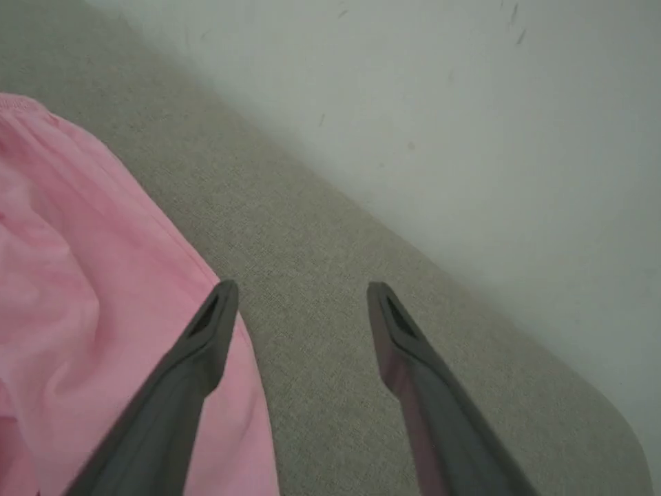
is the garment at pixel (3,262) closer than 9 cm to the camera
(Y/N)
N
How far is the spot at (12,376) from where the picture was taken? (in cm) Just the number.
15
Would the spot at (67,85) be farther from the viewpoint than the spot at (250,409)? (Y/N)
Y
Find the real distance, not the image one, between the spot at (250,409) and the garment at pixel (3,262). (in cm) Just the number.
17
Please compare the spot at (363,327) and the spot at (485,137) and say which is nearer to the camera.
spot at (363,327)
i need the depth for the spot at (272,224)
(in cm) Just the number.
32
